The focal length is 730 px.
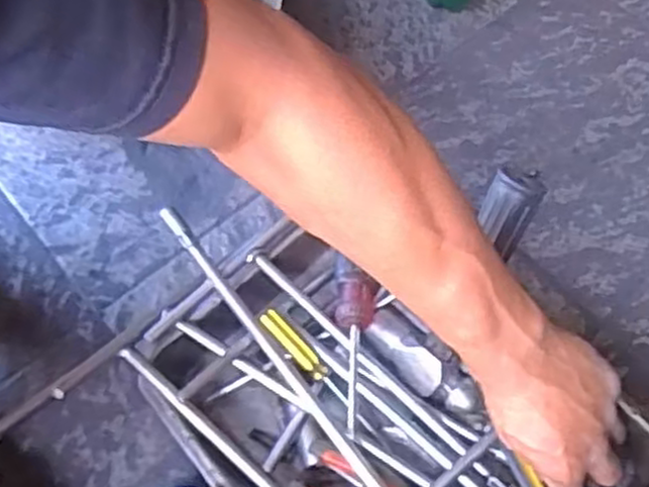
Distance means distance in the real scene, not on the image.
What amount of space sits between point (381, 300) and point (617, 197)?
24.7cm

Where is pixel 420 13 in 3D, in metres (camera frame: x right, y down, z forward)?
(0.103, -0.247, 0.767)

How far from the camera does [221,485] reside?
54.3cm

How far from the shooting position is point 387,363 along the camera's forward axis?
585 millimetres

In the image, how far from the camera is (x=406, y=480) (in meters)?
0.541

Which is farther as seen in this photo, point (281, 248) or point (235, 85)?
point (281, 248)

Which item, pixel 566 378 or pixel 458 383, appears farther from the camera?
pixel 458 383

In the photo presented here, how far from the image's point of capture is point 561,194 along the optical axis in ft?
2.155

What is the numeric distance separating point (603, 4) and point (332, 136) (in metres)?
0.529

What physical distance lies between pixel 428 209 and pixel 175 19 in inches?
6.44

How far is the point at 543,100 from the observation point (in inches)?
27.79

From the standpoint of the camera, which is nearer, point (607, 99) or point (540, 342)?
point (540, 342)

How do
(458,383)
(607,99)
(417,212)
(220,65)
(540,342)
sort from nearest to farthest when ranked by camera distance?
(220,65)
(417,212)
(540,342)
(458,383)
(607,99)

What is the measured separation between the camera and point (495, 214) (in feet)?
1.647

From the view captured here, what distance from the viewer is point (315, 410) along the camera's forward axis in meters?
0.561

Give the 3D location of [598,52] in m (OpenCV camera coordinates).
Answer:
(0.286, -0.200, 0.720)

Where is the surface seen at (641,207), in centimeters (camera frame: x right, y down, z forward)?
(29.4, -3.2, 64.1)

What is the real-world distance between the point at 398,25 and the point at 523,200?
34.2 centimetres

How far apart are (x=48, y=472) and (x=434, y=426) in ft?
0.943

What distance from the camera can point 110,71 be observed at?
286 millimetres

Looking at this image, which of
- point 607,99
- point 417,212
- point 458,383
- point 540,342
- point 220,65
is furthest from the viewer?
point 607,99

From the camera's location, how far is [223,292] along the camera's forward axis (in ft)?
1.917

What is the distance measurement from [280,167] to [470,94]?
39.2cm
